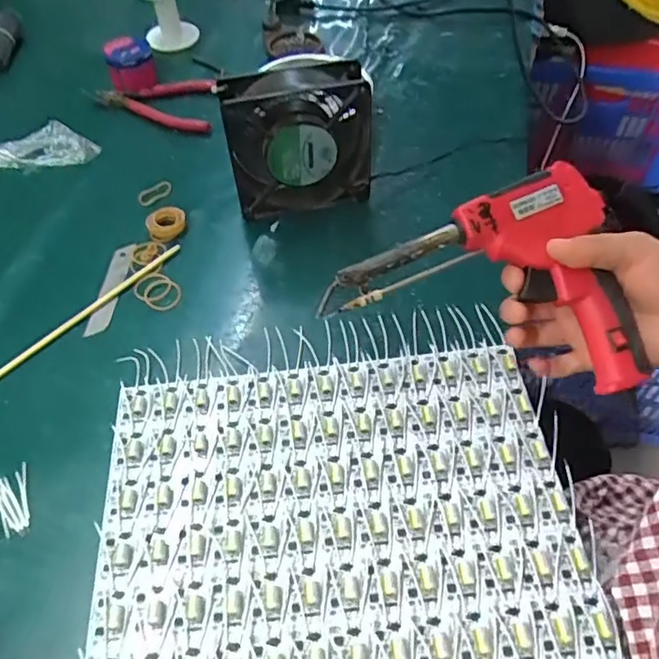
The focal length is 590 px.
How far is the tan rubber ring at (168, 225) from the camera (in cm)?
53.6
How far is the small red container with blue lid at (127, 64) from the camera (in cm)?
66.3
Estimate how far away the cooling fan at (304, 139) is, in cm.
51.5
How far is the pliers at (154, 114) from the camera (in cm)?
64.2
